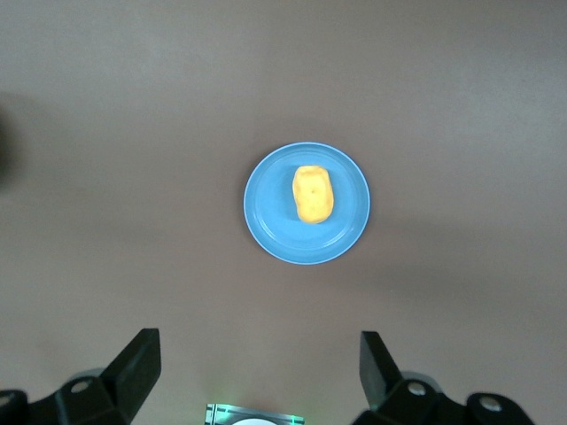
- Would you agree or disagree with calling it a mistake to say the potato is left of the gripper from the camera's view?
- agree
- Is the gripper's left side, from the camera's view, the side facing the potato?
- no
